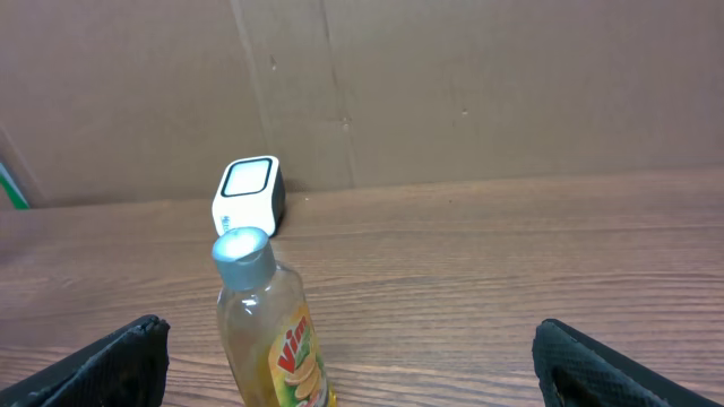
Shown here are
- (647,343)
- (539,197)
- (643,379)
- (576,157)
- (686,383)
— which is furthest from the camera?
(576,157)

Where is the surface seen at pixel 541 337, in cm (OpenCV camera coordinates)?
(4.6, 3.4, 9.1)

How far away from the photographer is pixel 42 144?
2.544 ft

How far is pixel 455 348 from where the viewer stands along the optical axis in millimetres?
312

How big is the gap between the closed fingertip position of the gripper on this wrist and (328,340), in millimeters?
268

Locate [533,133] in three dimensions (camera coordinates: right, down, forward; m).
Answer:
(0.268, -0.105, 0.561)

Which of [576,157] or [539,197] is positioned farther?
[576,157]

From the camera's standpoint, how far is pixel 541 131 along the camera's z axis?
55.8 centimetres

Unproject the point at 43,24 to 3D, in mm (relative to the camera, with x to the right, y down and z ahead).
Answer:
(-558, -315, 644)

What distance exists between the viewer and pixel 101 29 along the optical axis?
62.5 cm

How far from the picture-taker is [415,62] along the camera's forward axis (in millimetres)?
547

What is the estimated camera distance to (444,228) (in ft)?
1.604

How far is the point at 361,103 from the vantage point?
591 millimetres

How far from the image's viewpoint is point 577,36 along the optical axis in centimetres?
49.0

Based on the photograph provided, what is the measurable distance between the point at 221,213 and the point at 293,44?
28.2cm

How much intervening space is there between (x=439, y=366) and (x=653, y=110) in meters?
0.491

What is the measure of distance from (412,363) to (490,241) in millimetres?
203

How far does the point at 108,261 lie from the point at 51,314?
115 mm

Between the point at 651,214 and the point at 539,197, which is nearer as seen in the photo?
the point at 651,214

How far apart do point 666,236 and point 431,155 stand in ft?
1.061

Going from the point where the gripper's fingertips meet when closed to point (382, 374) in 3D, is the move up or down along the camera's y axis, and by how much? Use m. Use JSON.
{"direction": "down", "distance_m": 0.107}

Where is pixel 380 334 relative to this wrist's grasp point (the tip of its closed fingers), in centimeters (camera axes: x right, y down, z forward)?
(2.1, 8.8, 24.6)

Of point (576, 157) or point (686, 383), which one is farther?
point (576, 157)

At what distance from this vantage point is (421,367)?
30.1cm

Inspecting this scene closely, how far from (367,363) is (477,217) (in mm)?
272

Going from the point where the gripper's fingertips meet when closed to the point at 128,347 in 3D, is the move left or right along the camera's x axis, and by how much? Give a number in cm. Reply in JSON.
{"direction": "left", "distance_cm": 5.0}

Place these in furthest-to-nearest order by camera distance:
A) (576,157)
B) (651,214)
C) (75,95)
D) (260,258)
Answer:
(75,95)
(576,157)
(651,214)
(260,258)
